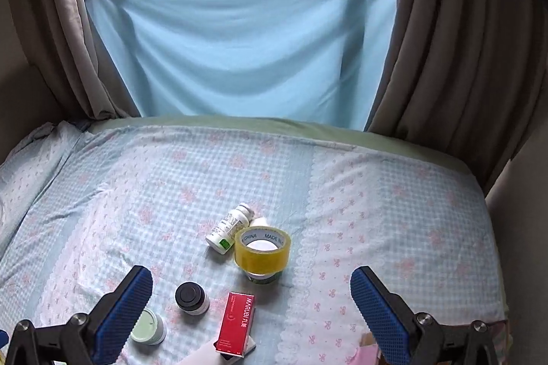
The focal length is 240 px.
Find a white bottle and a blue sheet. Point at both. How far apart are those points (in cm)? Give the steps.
White bottle: pixel (230, 229), depth ~ 44.9 cm
Blue sheet: pixel (242, 36), depth ~ 70.1 cm
Offset across the image ~ 65.9 cm
Depth offset = 70.1 - 44.9 = 25.2 cm
Distance = sqrt(offset across the image**2 + depth offset**2) = sqrt(65.9**2 + 25.2**2) = 70.6 cm
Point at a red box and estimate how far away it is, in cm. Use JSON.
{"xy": [237, 323], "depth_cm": 33.0}
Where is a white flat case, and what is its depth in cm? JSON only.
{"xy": [208, 363], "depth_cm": 32.3}
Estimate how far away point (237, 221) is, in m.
0.456
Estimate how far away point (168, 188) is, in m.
0.582
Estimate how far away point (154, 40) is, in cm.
75.9
